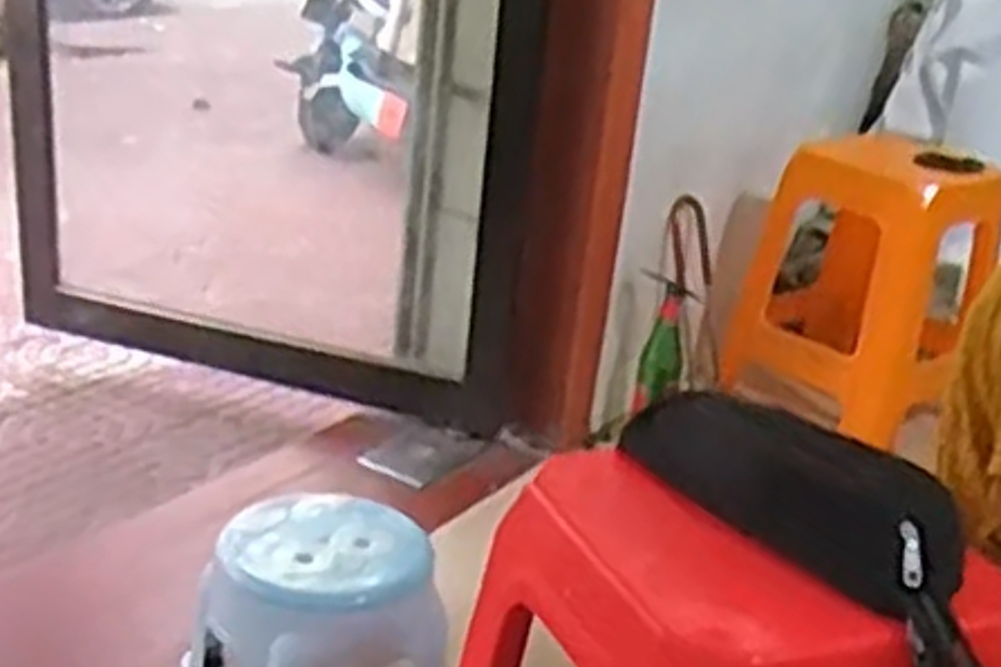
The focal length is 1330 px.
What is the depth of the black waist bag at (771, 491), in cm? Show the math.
Edges: (650, 404), (959, 590)
Real size ≈ 26.3 cm
Apparent size = √((959 - 650)² + (590 - 404)²) = 361 px
Depth = focal length · real size / apparent size = 1330 · 26.3 / 361 = 96.9 cm
